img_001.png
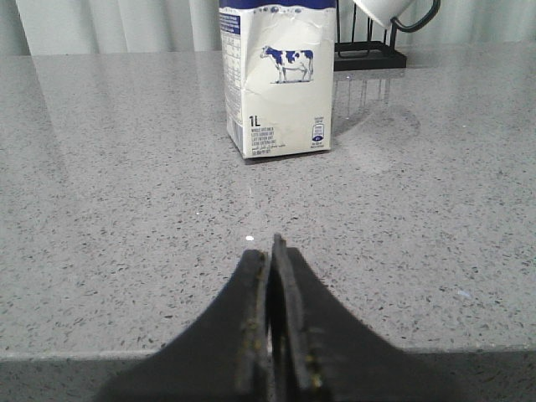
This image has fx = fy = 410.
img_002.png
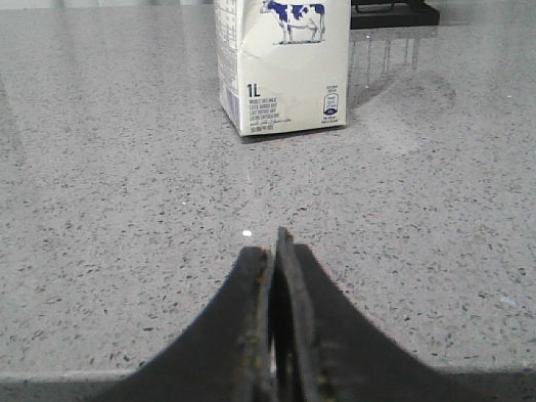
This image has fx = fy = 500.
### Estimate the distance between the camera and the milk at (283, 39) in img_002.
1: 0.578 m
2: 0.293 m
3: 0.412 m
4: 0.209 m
2

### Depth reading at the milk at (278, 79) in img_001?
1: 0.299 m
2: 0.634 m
1

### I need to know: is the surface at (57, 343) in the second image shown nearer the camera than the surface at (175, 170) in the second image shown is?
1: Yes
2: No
1

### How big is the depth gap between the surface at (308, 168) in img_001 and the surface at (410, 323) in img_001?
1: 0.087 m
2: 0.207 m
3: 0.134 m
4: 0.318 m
3

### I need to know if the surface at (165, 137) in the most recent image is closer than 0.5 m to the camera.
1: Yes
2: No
1

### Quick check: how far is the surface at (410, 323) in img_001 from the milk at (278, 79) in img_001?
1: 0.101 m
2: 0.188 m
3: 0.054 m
2

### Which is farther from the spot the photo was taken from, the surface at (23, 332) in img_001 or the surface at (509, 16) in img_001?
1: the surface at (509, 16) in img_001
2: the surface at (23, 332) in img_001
1

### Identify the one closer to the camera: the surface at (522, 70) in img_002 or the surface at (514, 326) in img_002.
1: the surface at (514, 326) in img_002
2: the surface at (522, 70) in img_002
1

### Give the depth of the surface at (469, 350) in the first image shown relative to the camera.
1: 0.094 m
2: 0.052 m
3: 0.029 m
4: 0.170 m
4

